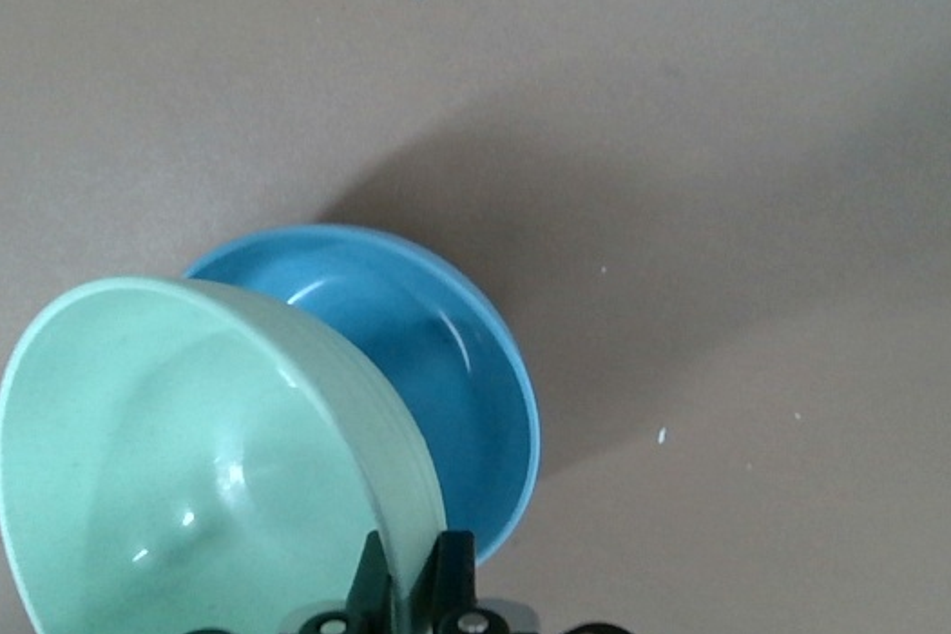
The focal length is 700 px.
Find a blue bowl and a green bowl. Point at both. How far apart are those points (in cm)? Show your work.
Blue bowl: at (415, 316), depth ≈ 24.3 cm
Green bowl: at (201, 451), depth ≈ 20.8 cm
Offset across the image ≈ 7.3 cm
Depth offset = 24.3 - 20.8 = 3.5 cm
Distance = sqrt(offset across the image^2 + depth offset^2) = sqrt(7.3^2 + 3.5^2) = 8.1 cm
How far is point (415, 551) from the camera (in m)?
0.140
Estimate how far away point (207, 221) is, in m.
0.261
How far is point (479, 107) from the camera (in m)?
0.236
